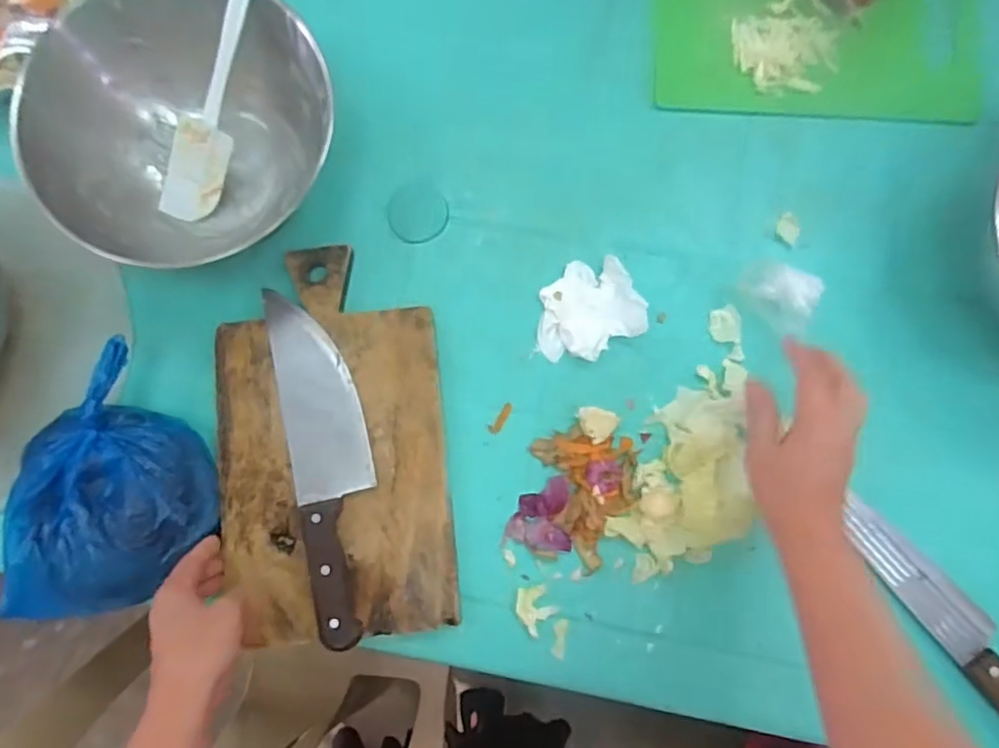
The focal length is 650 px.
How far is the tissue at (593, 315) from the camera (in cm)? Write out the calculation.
Opposite edges: (539, 317), (648, 317)
Real size across the view ≈ 9.2 cm
Apparent size = 648 − 539 = 109 px
Distance = focal length × real size / apparent size = 650 × 9.2 / 109 = 54.9 cm
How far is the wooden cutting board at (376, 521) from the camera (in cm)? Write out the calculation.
Opposite edges: (328, 246), (364, 636)
Real size across the view ≈ 32.9 cm
Apparent size = √((364 − 328)² + (636 − 246)²) = 392 px
Distance = focal length × real size / apparent size = 650 × 32.9 / 392 = 54.6 cm
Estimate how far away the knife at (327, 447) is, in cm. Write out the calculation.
Opposite edges: (282, 295), (346, 650)
Real size across the view ≈ 29.2 cm
Apparent size = √((346 − 282)² + (650 − 295)²) = 361 px
Distance = focal length × real size / apparent size = 650 × 29.2 / 361 = 52.6 cm
